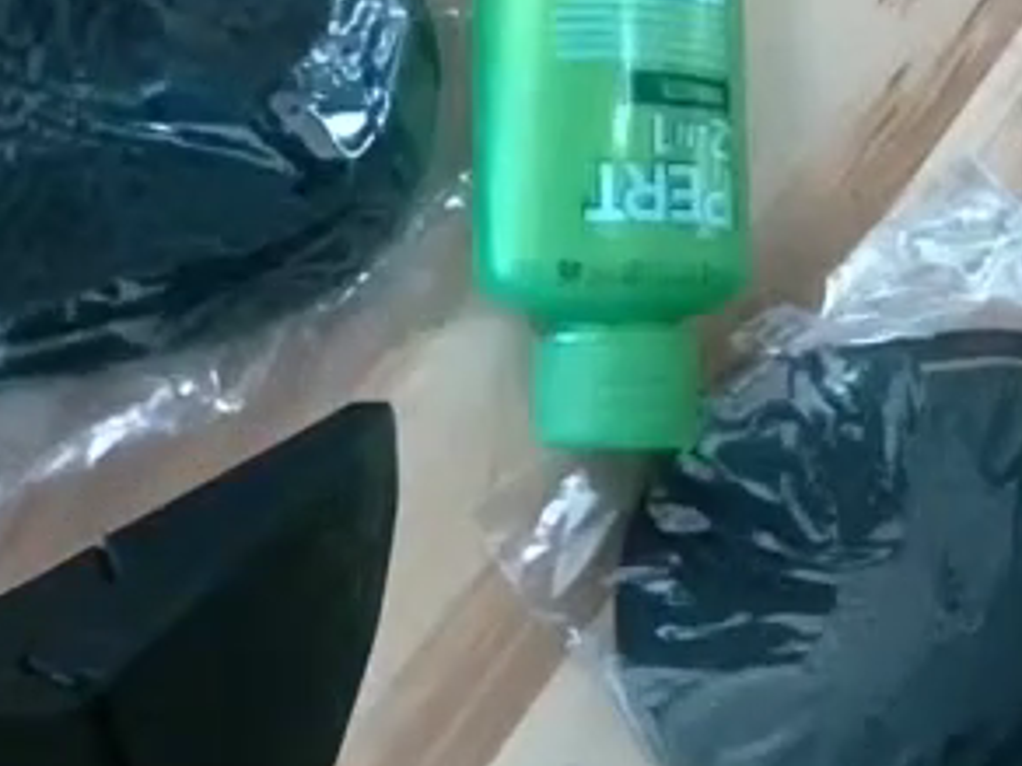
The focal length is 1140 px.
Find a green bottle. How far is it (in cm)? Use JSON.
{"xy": [610, 43], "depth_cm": 14.4}
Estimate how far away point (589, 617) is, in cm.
16.3
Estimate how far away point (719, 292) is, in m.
0.150
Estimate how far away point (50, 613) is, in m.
0.067
